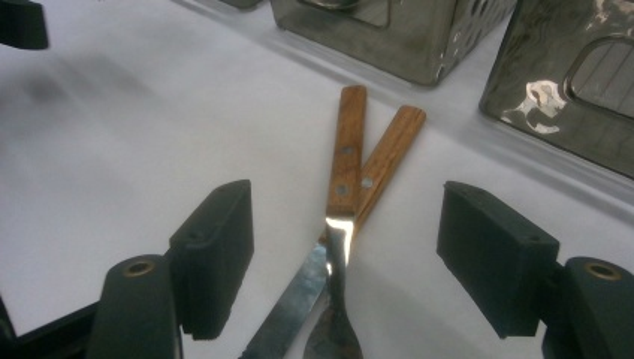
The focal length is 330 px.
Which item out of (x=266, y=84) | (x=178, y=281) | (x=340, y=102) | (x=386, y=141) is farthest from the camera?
(x=266, y=84)

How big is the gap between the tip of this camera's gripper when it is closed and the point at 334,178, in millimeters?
41

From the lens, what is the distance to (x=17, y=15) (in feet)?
0.491

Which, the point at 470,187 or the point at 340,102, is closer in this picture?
the point at 470,187

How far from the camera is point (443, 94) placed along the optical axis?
0.675 feet

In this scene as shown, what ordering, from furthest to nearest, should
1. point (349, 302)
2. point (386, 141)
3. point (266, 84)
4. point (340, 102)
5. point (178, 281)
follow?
point (266, 84), point (340, 102), point (386, 141), point (349, 302), point (178, 281)

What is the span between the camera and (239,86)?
9.21 inches

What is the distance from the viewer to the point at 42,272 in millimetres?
163

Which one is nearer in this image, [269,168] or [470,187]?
[470,187]

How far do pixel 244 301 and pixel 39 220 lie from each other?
0.440 feet

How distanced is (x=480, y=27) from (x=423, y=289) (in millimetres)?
176

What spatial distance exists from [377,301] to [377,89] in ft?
0.449

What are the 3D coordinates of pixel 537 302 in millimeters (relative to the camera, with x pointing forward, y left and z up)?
(70, -48, -27)

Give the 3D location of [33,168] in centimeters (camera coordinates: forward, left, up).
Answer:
(20.8, 18.2, 0.7)

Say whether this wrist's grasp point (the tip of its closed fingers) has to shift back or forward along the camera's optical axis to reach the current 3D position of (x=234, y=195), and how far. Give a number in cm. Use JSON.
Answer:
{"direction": "back", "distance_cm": 2.5}

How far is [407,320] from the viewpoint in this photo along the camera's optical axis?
132 millimetres

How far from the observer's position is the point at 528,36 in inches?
5.72

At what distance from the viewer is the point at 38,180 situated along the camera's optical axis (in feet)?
0.659

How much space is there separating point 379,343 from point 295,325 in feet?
0.112

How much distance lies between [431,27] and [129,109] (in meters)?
0.207

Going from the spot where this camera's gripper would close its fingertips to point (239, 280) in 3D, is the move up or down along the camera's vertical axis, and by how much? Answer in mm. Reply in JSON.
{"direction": "down", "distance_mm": 21}

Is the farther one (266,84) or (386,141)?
(266,84)

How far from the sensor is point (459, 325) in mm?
129

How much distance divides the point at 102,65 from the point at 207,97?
11.5 centimetres

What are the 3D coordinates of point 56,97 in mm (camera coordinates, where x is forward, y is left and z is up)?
(249, 201, 63)

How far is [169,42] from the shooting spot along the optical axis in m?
0.280

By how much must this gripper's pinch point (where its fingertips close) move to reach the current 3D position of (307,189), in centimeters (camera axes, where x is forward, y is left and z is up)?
(6.3, 1.4, 0.1)
